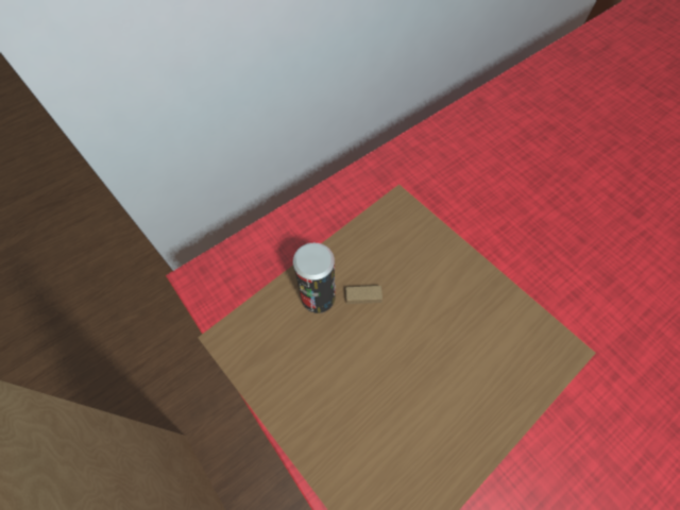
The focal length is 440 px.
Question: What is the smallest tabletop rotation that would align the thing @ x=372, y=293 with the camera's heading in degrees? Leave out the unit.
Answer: 87

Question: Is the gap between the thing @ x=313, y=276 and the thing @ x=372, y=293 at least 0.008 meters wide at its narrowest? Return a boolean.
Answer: True

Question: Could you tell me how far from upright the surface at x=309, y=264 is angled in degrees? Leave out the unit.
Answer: 90

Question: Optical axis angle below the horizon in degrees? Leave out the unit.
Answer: 63

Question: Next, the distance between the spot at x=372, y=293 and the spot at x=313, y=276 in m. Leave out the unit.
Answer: 0.144

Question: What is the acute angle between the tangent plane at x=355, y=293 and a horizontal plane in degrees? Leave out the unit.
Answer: 1

